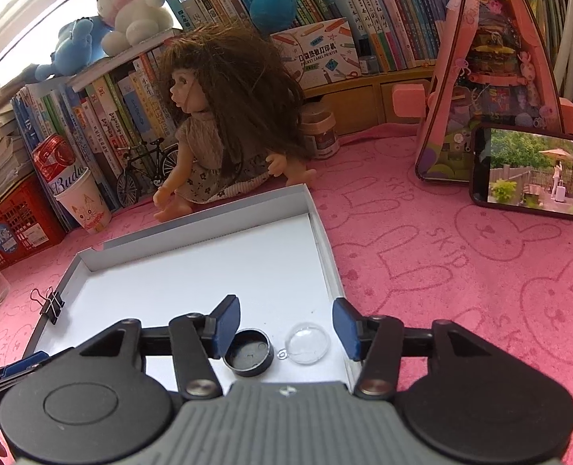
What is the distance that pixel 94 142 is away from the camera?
42.9 cm

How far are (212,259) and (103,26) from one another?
51.6 cm

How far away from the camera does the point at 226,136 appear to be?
0.334 metres

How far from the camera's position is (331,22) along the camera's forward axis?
0.346m

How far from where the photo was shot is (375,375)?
6.1 cm

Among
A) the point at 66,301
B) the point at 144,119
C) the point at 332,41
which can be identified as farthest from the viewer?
the point at 144,119

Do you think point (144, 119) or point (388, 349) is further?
point (144, 119)

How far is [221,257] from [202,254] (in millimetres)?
25

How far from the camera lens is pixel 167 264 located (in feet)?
0.975

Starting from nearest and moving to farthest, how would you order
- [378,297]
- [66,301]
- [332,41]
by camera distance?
[378,297] < [66,301] < [332,41]

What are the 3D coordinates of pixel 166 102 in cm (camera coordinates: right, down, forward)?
(-17.2, -18.6, 37.1)

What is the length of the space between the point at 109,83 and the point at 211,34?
0.235 metres

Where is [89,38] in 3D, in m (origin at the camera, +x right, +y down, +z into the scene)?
(-0.351, -0.345, 0.355)

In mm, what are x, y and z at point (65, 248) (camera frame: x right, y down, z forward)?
(-400, 30, 428)

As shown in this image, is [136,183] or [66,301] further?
[136,183]

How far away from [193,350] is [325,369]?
0.120 m

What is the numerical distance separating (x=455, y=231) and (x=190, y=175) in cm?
32.8

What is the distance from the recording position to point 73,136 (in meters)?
0.402

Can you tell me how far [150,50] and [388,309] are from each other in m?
0.477

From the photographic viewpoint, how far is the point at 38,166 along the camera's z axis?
0.339m

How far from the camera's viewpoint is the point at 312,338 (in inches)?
7.44

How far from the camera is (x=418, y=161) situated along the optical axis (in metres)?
0.281

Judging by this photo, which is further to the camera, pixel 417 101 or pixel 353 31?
pixel 353 31
